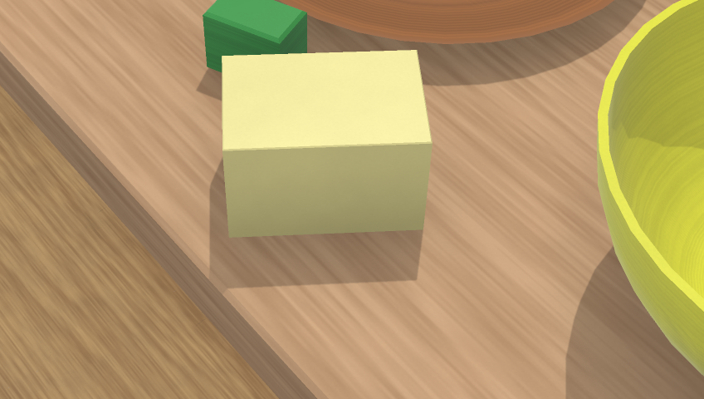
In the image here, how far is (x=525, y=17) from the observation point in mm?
486

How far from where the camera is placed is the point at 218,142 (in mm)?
454

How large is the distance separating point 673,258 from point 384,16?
15.2 centimetres

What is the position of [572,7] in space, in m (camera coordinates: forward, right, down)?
(0.489, 0.088, -0.076)

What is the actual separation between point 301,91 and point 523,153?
9.4 centimetres

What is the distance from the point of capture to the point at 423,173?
1.332 feet

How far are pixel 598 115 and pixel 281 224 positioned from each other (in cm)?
11.7

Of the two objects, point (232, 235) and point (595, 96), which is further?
point (595, 96)

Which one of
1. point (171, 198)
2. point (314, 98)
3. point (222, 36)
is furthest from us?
point (222, 36)

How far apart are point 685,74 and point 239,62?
0.152 m

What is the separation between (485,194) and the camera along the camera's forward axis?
44.0cm

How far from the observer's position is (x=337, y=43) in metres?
0.493

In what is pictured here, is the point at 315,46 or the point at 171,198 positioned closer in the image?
the point at 171,198

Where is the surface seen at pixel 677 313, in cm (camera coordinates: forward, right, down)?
(33.0, 8.8, 3.1)

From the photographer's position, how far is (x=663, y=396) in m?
0.385

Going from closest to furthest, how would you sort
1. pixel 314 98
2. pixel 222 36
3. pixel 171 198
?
pixel 314 98, pixel 171 198, pixel 222 36

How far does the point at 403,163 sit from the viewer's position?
0.402 meters

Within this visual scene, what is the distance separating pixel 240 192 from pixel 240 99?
0.031 m

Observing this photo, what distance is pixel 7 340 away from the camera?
1408 mm

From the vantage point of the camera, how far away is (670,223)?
1.358ft

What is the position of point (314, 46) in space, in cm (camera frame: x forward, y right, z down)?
(49.1, -1.5, -6.1)

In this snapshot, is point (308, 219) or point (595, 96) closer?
point (308, 219)

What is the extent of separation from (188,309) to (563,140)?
1031mm
